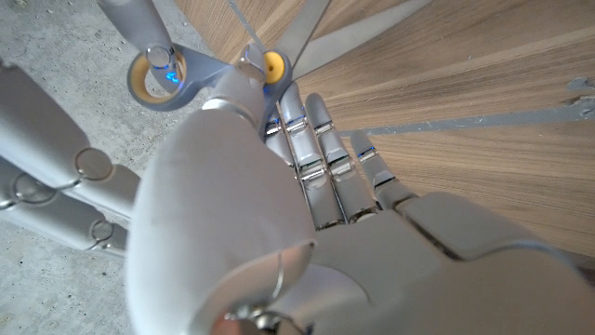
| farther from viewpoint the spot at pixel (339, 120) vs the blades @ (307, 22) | spot at pixel (339, 120) |
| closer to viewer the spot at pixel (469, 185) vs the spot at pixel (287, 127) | spot at pixel (287, 127) |
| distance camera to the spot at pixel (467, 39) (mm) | 226 |
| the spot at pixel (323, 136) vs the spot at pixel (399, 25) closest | spot at pixel (323, 136) |
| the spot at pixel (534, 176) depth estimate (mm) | 285 |
